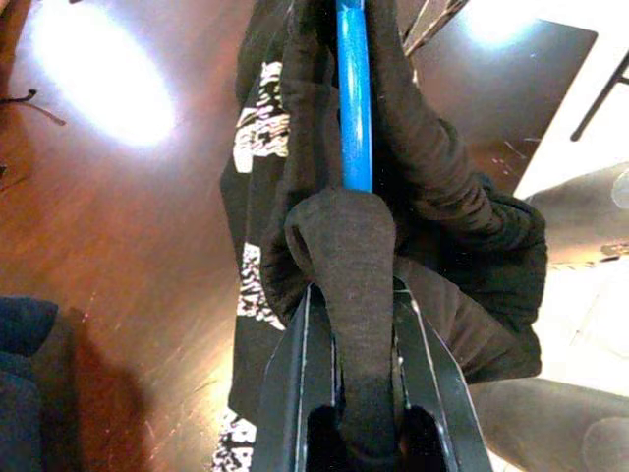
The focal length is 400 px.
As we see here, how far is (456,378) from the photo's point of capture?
69 mm

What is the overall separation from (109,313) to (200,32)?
31.6cm

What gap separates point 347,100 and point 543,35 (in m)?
0.34

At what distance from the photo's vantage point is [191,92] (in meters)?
0.40

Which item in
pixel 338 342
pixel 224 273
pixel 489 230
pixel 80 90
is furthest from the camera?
pixel 80 90

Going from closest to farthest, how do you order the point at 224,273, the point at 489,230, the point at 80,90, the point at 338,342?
the point at 338,342 → the point at 489,230 → the point at 224,273 → the point at 80,90

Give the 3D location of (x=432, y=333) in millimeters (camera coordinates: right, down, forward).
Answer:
(23, 20, 78)

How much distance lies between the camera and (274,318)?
0.397 ft

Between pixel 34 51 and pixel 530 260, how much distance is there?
0.56 m

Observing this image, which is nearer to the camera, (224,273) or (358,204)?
(358,204)

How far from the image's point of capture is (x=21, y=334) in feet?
0.88

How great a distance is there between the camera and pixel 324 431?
6.4 cm

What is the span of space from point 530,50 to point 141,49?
0.40m

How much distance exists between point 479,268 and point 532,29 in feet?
0.80

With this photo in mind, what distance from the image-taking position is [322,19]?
0.11m

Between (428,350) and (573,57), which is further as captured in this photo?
(573,57)

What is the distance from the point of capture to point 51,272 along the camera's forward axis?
34.2 cm

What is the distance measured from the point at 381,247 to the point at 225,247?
0.802 ft

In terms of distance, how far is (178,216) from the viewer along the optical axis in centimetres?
33.4

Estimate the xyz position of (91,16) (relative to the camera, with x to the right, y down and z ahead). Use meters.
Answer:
(-0.273, -0.263, 0.484)

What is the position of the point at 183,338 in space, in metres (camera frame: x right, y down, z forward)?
(-0.095, 0.076, 0.283)

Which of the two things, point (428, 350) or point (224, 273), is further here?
point (224, 273)

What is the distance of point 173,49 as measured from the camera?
43.8cm
